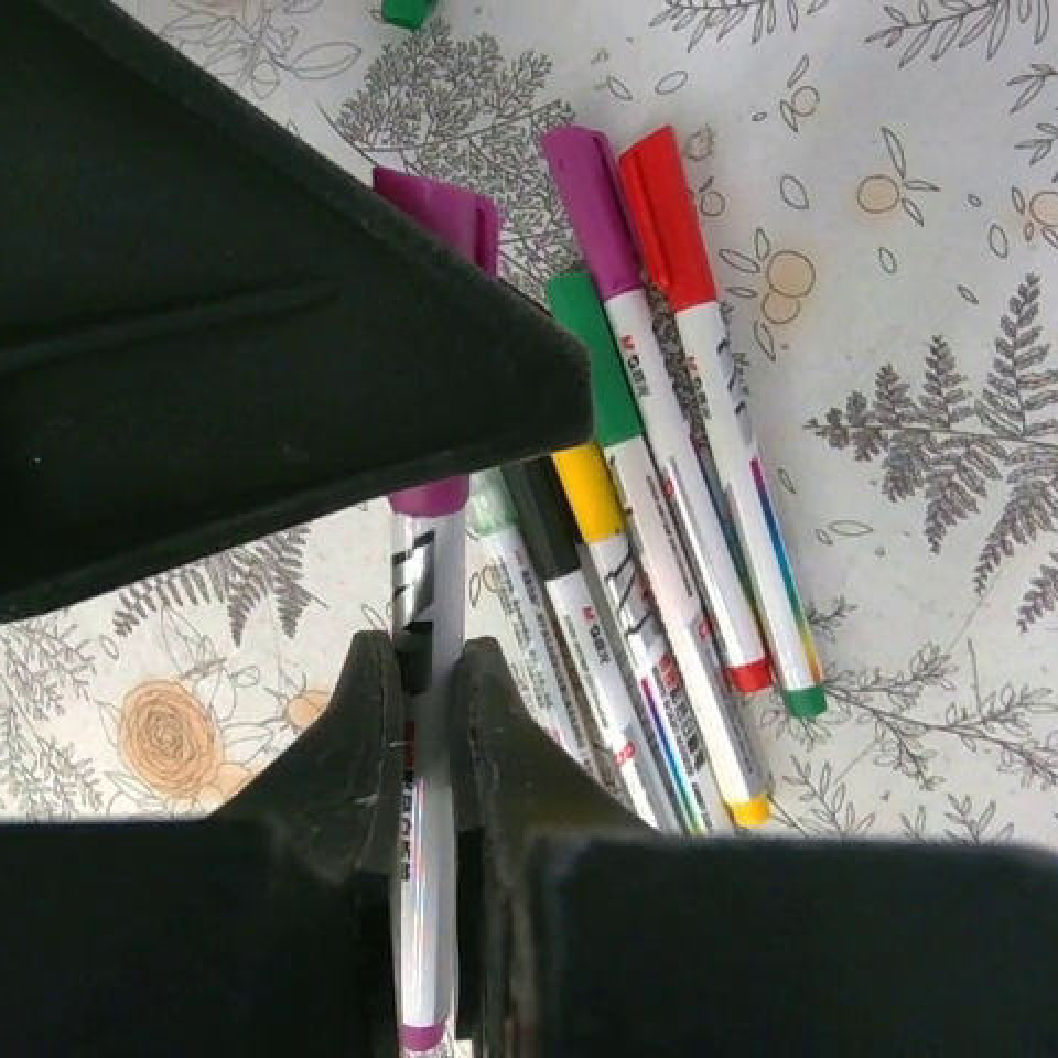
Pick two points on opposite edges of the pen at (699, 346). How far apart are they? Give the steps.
True size ≈ 13.9 cm
Edges: (643, 139), (801, 718)
Size in the image = √((801 − 643)² + (718 − 139)²) = 600 px
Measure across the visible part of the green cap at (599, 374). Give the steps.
True size ≈ 4.2 cm
Edges: (564, 274), (623, 440)
Size in the image = √((623 − 564)² + (440 − 274)²) = 176 px
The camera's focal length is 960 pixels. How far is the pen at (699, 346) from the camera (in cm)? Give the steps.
Distance = focal length × true size ÷ size in the image = 960 × 13.9 ÷ 600 = 22.2 cm
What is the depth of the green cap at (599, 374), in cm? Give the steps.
Distance = focal length × true size ÷ size in the image = 960 × 4.2 ÷ 176 = 22.9 cm
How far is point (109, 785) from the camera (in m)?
0.321
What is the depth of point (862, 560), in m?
0.223
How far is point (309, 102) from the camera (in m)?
0.254
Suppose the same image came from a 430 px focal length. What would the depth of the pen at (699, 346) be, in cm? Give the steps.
Distance = focal length × true size ÷ size in the image = 430 × 13.9 ÷ 600 = 10.0 cm
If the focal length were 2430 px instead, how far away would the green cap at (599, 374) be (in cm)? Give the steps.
Distance = focal length × true size ÷ size in the image = 2430 × 4.2 ÷ 176 = 58.0 cm
